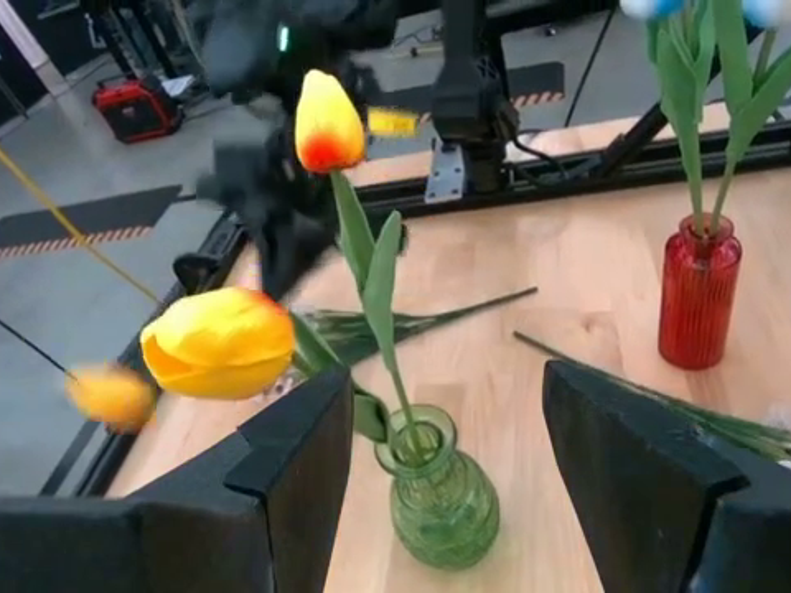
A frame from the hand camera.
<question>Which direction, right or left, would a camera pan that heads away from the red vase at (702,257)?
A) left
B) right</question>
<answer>A</answer>
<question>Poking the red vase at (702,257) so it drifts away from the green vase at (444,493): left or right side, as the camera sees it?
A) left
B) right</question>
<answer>A</answer>
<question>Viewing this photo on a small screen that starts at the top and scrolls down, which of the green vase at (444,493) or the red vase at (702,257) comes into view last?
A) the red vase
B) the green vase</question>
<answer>B</answer>
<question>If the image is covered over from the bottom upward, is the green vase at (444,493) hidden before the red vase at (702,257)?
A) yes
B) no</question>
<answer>A</answer>
